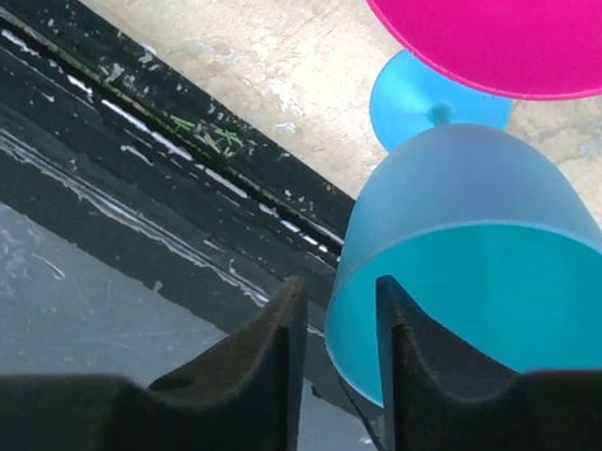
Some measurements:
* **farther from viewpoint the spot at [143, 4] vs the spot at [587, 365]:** The spot at [143, 4].
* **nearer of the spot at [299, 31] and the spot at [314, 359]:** The spot at [299, 31].
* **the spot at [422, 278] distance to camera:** 188 millimeters.
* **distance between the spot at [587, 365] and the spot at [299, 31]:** 201 millimeters.
